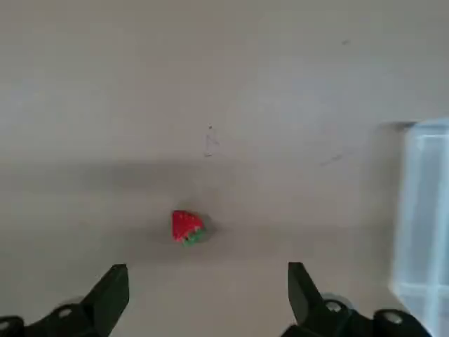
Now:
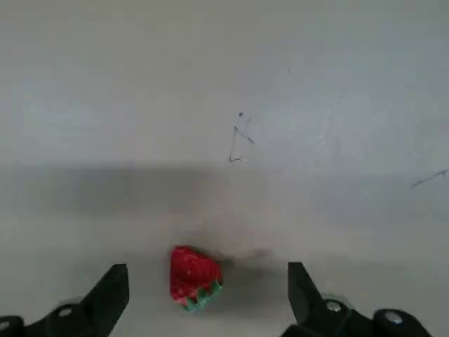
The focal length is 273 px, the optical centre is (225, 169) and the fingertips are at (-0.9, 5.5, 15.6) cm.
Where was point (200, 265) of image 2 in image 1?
[190, 218]
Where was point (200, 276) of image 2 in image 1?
[190, 225]
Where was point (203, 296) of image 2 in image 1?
[192, 237]
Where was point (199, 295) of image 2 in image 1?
[190, 236]
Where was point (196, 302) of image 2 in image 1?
[188, 240]
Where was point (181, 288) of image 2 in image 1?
[179, 232]
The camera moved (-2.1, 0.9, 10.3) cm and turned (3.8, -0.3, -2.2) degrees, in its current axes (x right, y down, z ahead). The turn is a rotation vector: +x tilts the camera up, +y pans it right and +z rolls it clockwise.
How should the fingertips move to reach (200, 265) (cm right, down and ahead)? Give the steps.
In image 1: (190, 218)
Lens distortion: small, but there's too little parallax to triangulate reliably
Estimated depth ≈ 15.9 cm
Right of the camera = (x − centre x) × depth / focal length = (200 − 225) × 15.9 / 273 = -1.5 cm
Down from the camera = (y − centre y) × depth / focal length = (265 − 169) × 15.9 / 273 = 5.6 cm
Offset = (right, down, depth) − fingertips = (-1.5, 5.6, 15.9) − (-0.9, 5.5, 15.6) = (-0.6, 0.1, 0.3) cm
Between the fingers? yes
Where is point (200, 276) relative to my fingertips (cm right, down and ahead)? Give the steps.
In image 1: (190, 225)
Lens distortion: small
Corrected for the turn = (190, 225) rotated by (-3.8, 0.3, 2.2) degrees = (188, 243)
Parallax in y = 243 − 276 = -33 px
Pixels from centre = 243 − 169 = 74 px
Depth = (focal length × move down − pixels from centre × move ahead) / parallax = (273 × 0.9 − 74 × 10.3) / (-33) = (245.7 − 762.2) / (-33) = -516.5 / (-33) = 15.7 cm
Right of the camera = (x − centre x) × depth / focal length = (200 − 225) × 15.7 / 273 = -1.4 cm
Down from the camera = (y − centre y) × depth / focal length = (276 − 169) × 15.7 / 273 = 6.2 cm
Offset = (right, down, depth) − fingertips = (-1.4, 6.2, 15.7) − (-0.9, 5.5, 15.6) = (-0.5, 0.7, 0.1) cm
Between the fingers? yes
